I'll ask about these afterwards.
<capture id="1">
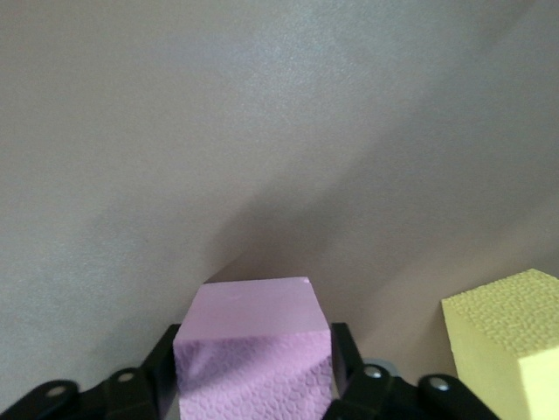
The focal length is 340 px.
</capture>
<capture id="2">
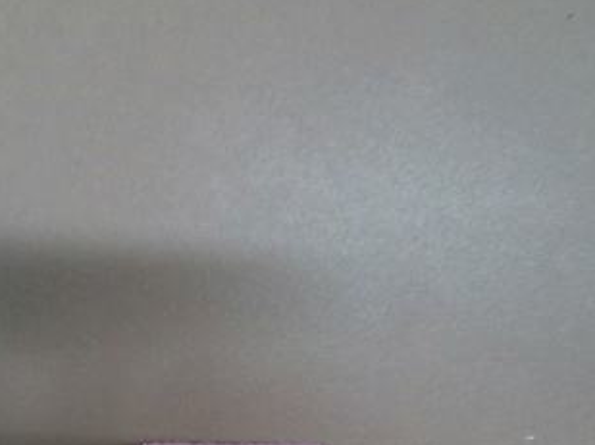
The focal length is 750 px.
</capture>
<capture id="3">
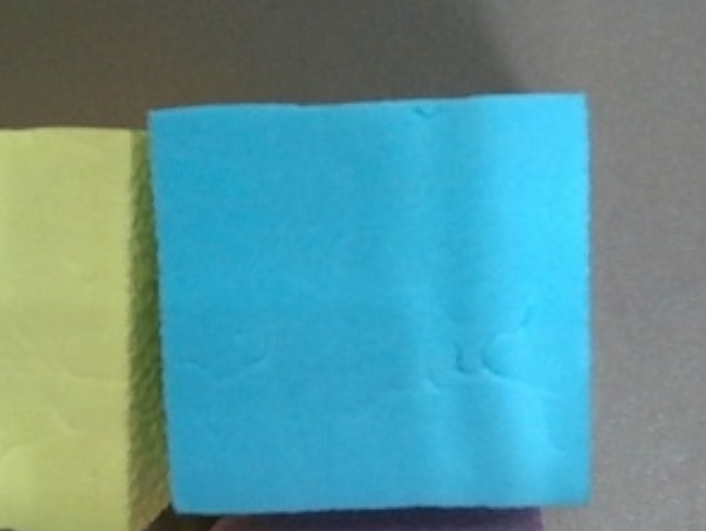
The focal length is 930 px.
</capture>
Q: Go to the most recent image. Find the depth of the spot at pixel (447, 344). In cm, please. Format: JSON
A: {"estimate_cm": 12.6}
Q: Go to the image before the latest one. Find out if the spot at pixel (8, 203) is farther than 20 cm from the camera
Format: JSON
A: {"estimate": true}
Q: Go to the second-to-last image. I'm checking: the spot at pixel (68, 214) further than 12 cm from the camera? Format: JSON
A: {"estimate": true}
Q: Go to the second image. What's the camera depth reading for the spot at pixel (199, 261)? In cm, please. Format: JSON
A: {"estimate_cm": 24.2}
